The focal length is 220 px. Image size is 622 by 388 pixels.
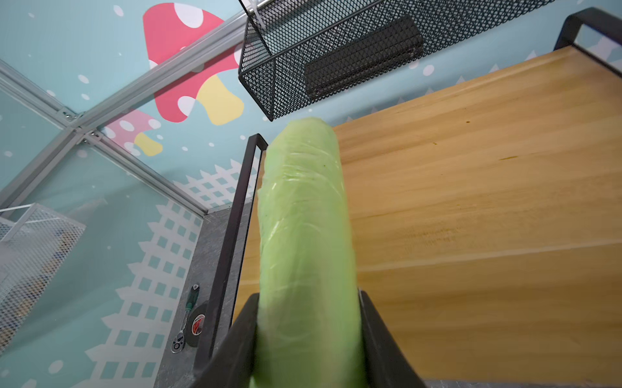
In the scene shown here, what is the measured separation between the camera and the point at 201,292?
631 millimetres

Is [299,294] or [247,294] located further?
[247,294]

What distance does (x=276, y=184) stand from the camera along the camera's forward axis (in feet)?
0.347

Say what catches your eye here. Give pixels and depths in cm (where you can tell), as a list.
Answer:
- shelf (472, 201): 14.4 cm
- black mesh basket (336, 50)
- lime green roll (303, 219): 9.1 cm

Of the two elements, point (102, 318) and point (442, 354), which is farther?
point (102, 318)

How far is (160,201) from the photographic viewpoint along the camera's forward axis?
71.9cm

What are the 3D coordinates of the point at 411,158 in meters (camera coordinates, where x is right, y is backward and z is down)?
(0.087, -0.179, -0.022)

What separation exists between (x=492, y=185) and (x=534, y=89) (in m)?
0.091

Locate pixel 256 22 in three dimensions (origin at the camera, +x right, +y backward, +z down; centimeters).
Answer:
(-8.2, -36.3, -25.7)

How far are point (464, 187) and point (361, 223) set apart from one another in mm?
74

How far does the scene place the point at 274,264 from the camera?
0.279ft

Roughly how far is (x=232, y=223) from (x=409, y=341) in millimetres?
151

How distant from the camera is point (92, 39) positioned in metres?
0.421

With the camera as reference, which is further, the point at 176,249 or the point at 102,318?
the point at 176,249

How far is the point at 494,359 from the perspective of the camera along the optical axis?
10.3 cm

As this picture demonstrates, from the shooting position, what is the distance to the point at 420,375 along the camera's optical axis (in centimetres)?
11.0

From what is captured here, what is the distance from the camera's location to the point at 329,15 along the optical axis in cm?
36.0

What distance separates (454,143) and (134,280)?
2.550ft
